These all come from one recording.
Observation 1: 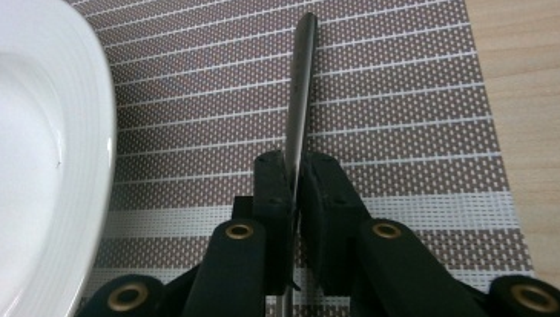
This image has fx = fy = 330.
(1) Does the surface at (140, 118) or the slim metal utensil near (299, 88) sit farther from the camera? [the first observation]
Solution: the surface at (140, 118)
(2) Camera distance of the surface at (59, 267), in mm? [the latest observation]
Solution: 99mm
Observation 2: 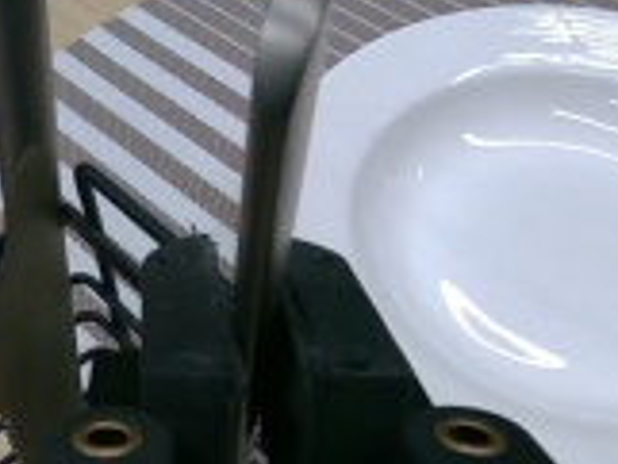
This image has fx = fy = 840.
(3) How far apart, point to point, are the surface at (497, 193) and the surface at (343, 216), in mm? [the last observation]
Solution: 67mm
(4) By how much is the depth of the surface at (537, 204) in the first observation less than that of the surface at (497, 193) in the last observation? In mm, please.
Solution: 222mm
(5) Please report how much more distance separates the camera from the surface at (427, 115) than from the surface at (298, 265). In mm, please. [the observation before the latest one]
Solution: 24mm
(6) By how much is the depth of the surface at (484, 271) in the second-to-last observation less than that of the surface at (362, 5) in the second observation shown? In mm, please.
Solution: 308mm
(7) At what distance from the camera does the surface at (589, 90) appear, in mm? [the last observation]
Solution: 339mm
